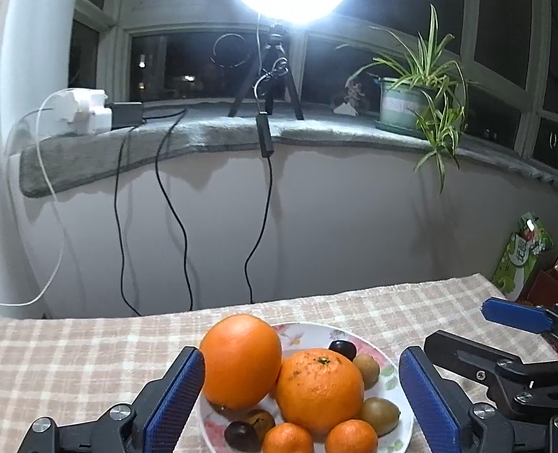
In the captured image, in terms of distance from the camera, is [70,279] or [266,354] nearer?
[266,354]

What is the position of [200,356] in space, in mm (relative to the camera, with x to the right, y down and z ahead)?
(-32, 51, 110)

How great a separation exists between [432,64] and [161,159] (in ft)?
1.864

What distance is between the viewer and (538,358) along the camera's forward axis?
27.0 centimetres

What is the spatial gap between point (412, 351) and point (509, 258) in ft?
2.877

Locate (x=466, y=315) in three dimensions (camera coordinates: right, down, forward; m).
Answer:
(0.269, 0.121, 0.357)

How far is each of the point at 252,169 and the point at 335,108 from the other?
0.790 meters

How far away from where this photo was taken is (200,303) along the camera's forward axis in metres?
0.563

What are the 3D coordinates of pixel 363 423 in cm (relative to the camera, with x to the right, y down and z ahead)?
(5.9, 13.8, 17.3)

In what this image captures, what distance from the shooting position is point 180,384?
89mm

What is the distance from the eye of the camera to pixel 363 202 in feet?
1.804

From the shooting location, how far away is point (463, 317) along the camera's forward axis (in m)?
0.354

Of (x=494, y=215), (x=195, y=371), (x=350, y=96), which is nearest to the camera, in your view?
(x=195, y=371)

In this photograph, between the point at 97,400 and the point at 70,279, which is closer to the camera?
the point at 97,400

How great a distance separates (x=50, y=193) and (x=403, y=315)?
567mm

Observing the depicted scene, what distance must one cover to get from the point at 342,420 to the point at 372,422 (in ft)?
0.080

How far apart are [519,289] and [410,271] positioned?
1.284 feet

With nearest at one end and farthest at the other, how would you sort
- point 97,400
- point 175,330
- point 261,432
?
point 261,432, point 97,400, point 175,330

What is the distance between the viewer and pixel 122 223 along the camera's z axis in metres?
0.457

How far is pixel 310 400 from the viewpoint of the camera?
0.187 m

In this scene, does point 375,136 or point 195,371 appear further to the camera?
point 375,136

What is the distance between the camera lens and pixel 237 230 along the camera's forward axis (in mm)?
517

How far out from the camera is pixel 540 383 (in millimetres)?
76
